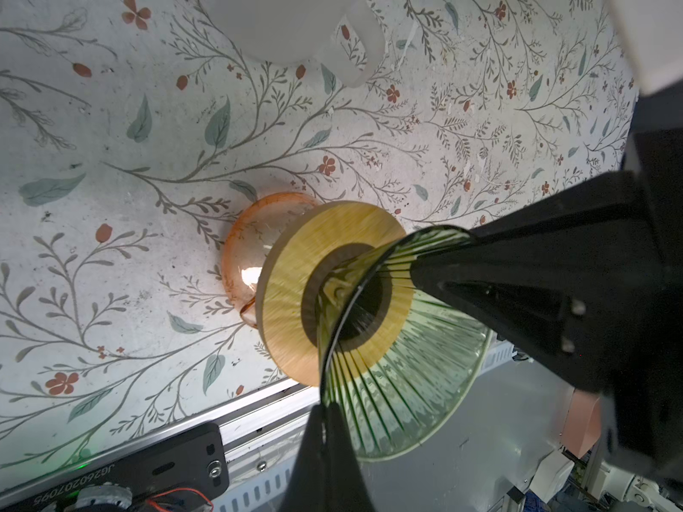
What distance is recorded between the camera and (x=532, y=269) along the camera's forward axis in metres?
0.10

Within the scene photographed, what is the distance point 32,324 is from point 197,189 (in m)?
0.12

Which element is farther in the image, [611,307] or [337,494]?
[611,307]

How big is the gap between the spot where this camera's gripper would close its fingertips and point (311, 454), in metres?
0.02

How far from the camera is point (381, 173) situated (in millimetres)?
276

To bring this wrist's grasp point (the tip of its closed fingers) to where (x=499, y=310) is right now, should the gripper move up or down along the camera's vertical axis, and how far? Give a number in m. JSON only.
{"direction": "up", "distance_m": 0.028}

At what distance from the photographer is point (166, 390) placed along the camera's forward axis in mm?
213

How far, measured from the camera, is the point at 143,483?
210mm

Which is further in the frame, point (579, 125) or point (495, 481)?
point (495, 481)

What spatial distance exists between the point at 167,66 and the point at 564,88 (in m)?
0.48

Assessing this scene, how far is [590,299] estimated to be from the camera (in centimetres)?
9.6

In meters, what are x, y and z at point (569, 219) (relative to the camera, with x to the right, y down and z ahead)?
(0.080, -0.012, 0.107)

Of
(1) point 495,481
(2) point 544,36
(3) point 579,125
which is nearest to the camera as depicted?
(2) point 544,36

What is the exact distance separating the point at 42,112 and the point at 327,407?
201 mm

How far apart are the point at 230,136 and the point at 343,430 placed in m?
0.19

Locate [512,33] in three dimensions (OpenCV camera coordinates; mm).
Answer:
(185, -227, 326)

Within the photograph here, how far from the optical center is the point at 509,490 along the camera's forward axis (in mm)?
687

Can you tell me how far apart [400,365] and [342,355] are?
1.38 inches

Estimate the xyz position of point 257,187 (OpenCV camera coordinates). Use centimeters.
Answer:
(-6.5, -4.9, 21.5)

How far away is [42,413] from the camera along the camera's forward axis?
0.17m

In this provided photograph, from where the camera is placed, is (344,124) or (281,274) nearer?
(281,274)

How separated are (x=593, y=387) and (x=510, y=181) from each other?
1.091 feet

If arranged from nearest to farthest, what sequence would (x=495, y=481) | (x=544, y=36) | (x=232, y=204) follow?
(x=232, y=204) → (x=544, y=36) → (x=495, y=481)

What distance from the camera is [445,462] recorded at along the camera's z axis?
48.2 centimetres

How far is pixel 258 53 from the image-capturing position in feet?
0.64

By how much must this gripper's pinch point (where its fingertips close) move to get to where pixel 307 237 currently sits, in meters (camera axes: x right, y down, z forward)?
(-0.010, -0.059, 0.042)

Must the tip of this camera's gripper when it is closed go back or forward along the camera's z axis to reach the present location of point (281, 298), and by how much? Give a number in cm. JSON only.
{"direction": "forward", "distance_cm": 4.1}
